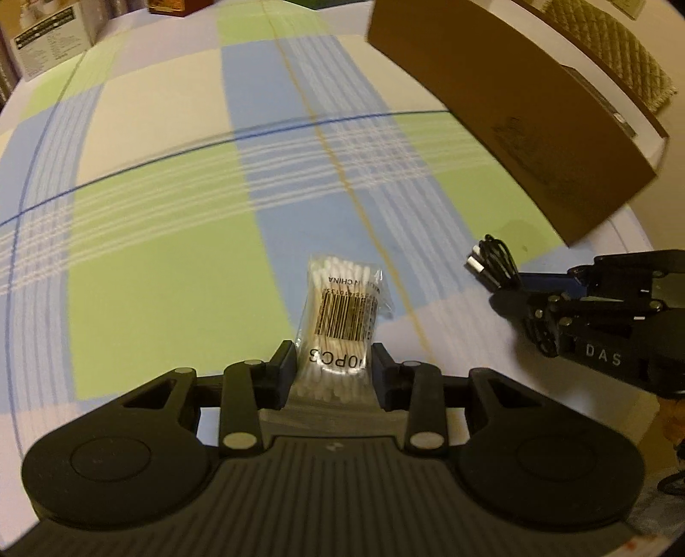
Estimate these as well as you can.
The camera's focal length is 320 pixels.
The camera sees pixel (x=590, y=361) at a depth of 11.0 centimeters.
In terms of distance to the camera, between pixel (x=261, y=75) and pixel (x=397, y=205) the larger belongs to pixel (x=261, y=75).
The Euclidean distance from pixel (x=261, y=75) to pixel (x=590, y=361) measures 34.9 centimeters.
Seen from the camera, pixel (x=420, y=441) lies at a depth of 6.0 centimeters.
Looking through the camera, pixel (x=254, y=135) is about 23.7 centimeters away.
